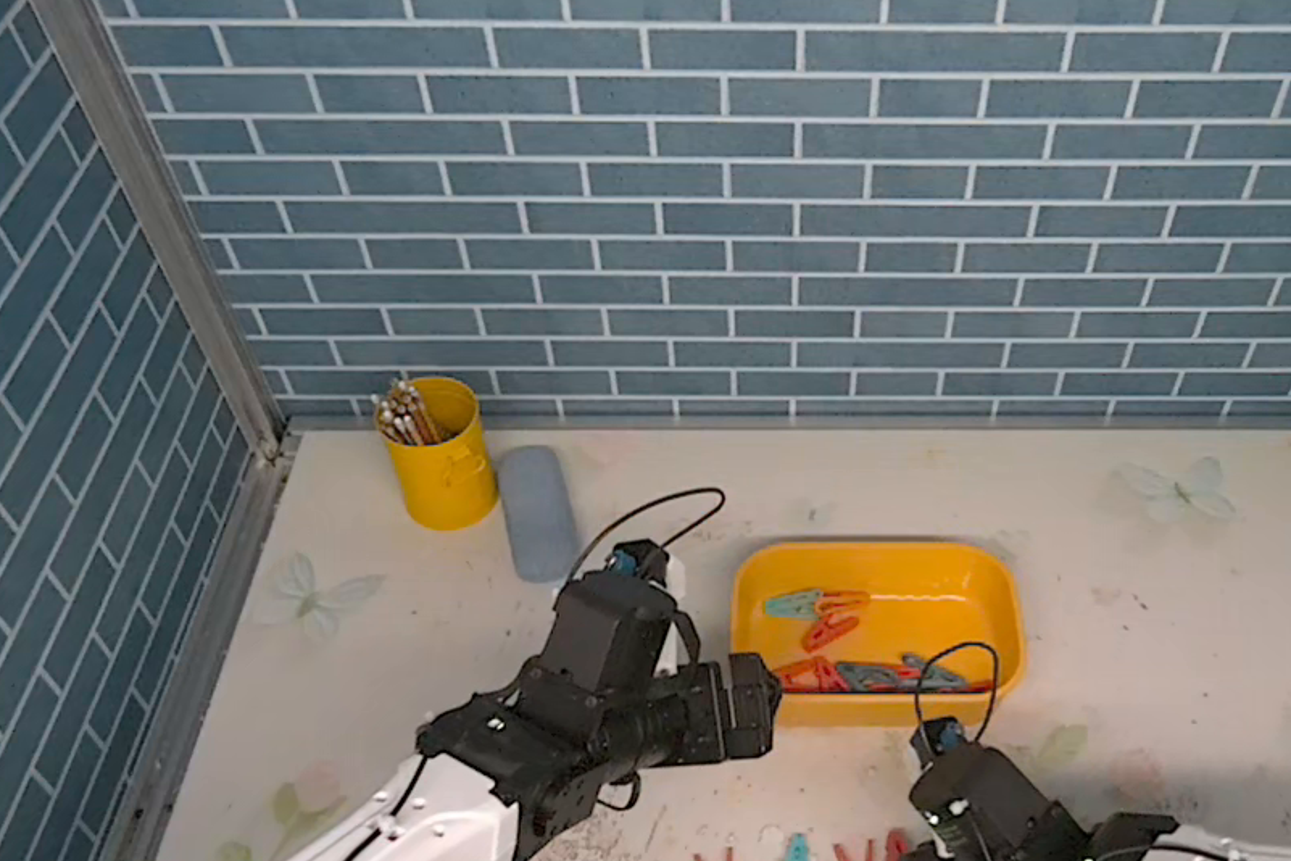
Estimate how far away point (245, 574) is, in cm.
112.1
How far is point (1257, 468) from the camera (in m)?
1.21
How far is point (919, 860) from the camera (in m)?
0.80
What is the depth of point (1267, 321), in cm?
117.3
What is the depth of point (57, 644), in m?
0.91
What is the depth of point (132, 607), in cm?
102.8
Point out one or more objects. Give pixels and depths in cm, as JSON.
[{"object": "blue-grey fabric case", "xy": [542, 518], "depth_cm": 112.5}, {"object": "yellow pen cup", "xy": [448, 481], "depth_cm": 107.7}, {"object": "pens in cup", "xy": [400, 415], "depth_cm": 100.0}]
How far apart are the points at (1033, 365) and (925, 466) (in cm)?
15.1
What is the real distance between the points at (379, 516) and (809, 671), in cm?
45.7
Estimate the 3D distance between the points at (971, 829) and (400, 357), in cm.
79.0
